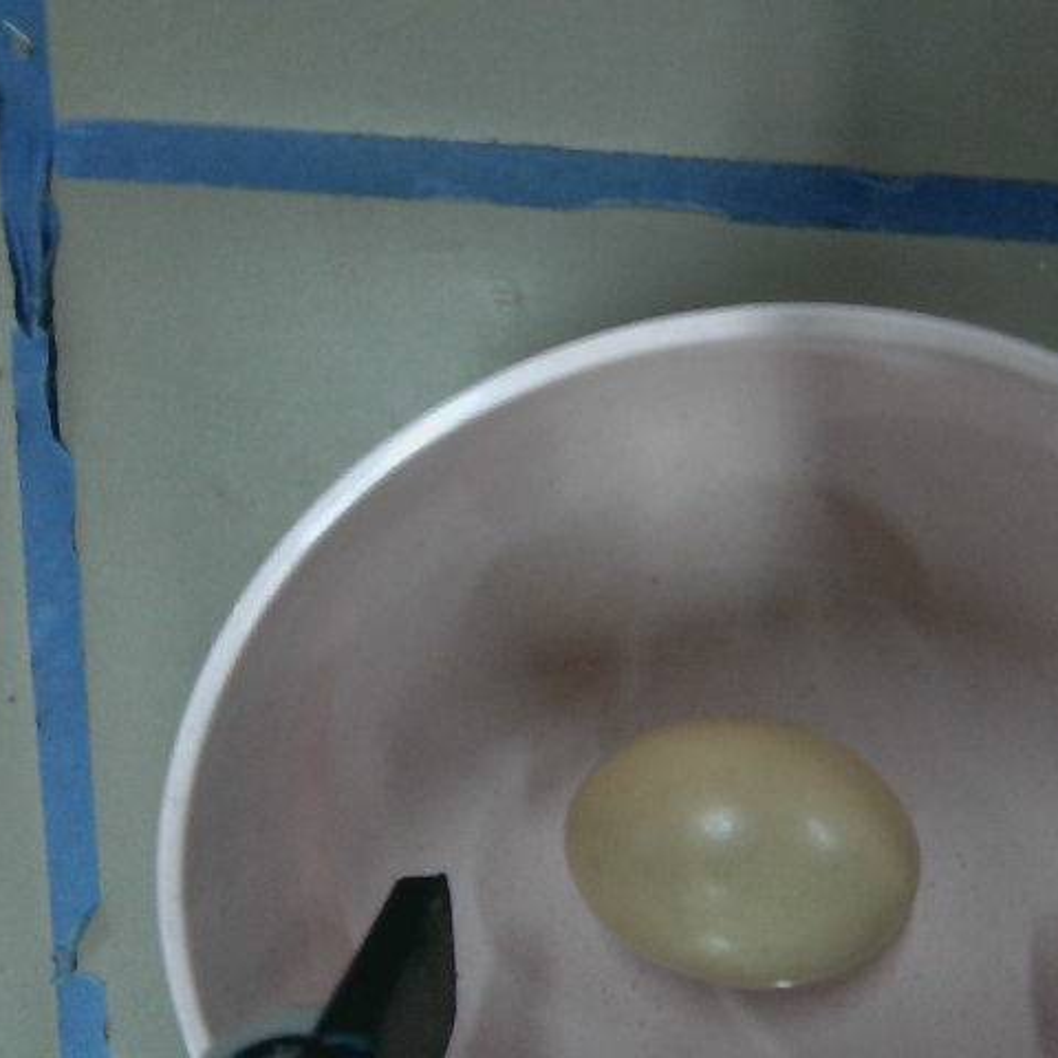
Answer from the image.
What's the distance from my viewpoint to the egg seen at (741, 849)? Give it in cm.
15.3 cm
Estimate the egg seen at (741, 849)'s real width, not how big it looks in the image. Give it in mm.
56 mm
